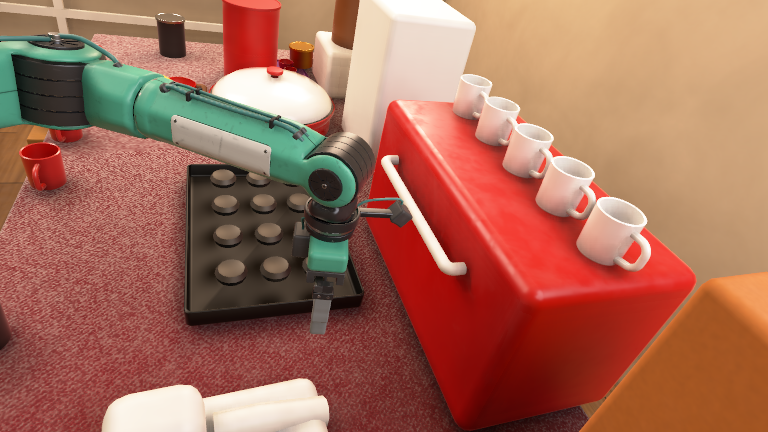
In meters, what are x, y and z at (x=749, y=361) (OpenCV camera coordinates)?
(0.227, 0.091, 0.289)

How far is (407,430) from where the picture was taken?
0.770 meters

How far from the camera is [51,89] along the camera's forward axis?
1.764ft

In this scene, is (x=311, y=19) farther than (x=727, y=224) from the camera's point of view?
Yes

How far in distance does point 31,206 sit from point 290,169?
0.833 m

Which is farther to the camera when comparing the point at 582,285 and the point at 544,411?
the point at 544,411

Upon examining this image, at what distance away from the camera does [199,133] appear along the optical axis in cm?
53.2

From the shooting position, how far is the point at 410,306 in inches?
36.75

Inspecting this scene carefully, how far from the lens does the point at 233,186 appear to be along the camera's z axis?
3.958 ft

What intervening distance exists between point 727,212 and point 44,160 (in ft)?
6.165

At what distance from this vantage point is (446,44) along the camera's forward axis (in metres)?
1.200

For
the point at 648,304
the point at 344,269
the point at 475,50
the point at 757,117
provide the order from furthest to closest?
the point at 475,50, the point at 757,117, the point at 648,304, the point at 344,269

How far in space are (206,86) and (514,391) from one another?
4.768 feet

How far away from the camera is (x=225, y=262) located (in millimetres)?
912

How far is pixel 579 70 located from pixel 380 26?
118.7 cm

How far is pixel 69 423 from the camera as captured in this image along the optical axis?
2.231 ft

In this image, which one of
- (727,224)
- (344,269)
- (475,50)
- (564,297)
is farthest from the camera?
(475,50)

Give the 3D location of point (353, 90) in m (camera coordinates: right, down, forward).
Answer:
(-0.094, -0.387, 1.433)

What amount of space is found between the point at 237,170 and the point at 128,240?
33.8 centimetres

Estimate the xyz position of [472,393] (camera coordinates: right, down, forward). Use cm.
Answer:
(13.8, 27.7, 72.4)

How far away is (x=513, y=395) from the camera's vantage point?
73.3 cm

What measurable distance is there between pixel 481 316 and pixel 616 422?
0.305 meters

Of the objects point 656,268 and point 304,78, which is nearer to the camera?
point 656,268
